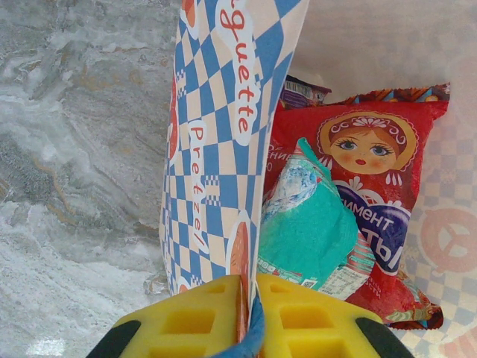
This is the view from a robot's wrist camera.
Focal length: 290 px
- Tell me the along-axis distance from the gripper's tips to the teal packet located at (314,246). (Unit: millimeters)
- ~74 mm.
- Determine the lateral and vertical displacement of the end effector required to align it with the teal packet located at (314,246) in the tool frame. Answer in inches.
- 1.6 in right, 1.6 in down.
